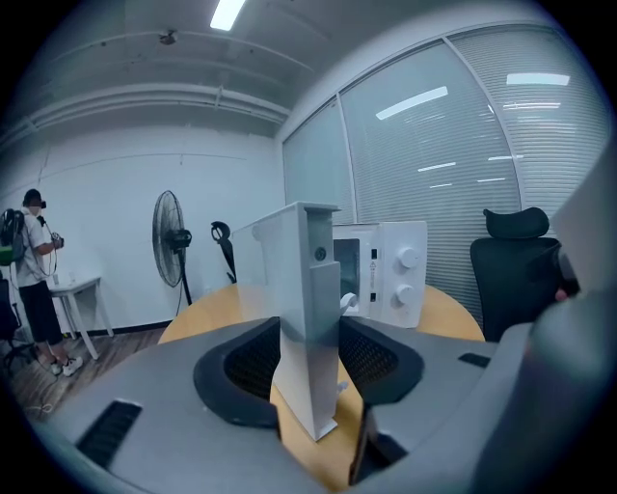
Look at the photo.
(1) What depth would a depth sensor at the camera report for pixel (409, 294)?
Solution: approx. 0.252 m
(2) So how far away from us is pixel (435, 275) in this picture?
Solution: approx. 0.723 m
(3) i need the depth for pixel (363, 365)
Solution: approx. 0.064 m
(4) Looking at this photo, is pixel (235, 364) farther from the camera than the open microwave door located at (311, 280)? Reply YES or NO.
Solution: NO
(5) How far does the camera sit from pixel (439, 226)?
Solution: approx. 0.687 m
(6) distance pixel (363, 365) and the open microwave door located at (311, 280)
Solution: approx. 0.057 m
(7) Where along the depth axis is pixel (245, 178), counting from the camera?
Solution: approx. 1.846 m
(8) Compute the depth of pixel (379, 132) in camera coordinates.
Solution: approx. 0.866 m
